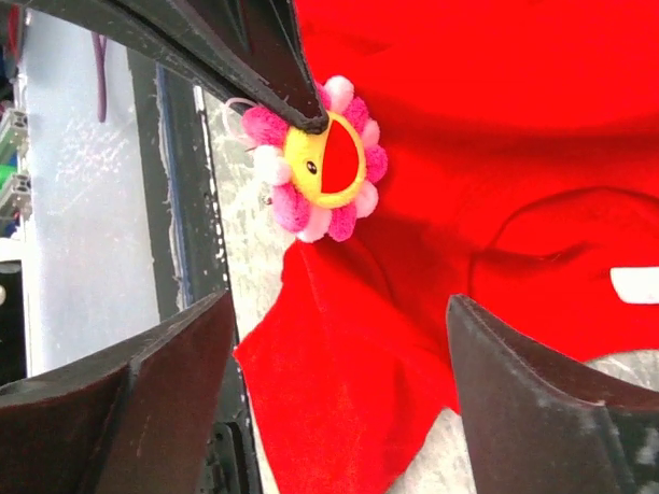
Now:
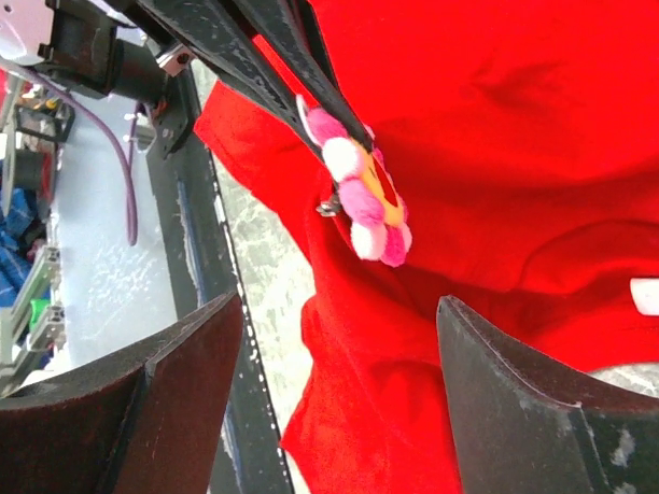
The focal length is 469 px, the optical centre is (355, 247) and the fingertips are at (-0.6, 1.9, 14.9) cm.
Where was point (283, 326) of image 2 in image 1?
[252, 229]
